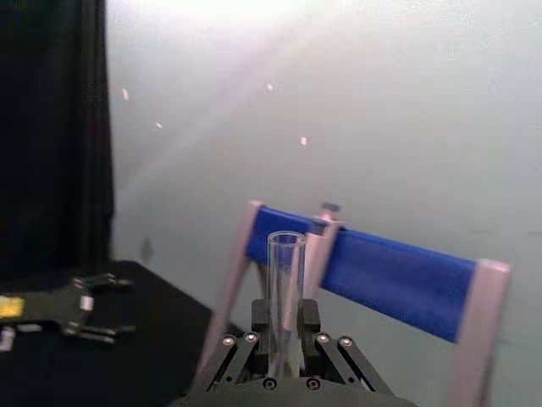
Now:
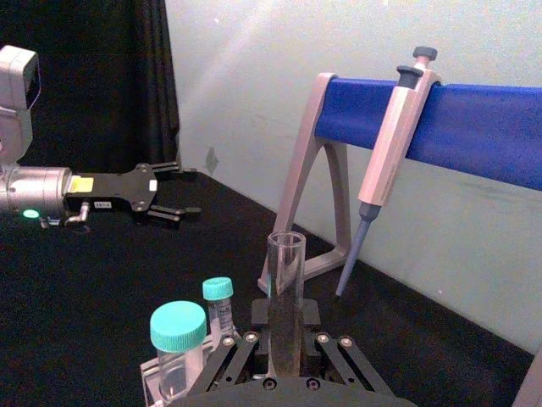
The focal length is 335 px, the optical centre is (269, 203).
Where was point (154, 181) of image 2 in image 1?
[88, 298]
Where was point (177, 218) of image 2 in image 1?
[112, 339]
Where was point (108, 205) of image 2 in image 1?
[35, 328]
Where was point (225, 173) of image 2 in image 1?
[161, 265]
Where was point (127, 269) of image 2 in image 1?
[46, 393]
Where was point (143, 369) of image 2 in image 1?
out of view
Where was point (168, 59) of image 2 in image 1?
[107, 151]
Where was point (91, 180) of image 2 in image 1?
[17, 301]
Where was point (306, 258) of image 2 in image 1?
hidden
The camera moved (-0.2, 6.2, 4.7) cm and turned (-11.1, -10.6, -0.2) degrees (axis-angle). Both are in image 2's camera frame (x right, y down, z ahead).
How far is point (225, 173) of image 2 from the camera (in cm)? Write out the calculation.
Same point in image 1: (161, 265)
Lens distortion: small
Without the rotation = (161, 265) rotated by (11.1, 10.6, 0.2) degrees = (228, 198)
Parallax in y = 198 - 173 = 25 px
Pixels from centre = 198 - 203 = -5 px
Depth = (focal length * move down - pixels from centre * move ahead) / parallax = (335 * 6.2 - (-5) * 4.7) / 25 = (2077 - (-23.5)) / 25 = 2100.5 / 25 = 84.0 cm
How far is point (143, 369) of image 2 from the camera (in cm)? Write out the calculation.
Same point in image 1: out of view, so can't triangulate
Depth by eye ≈ 23.2 cm
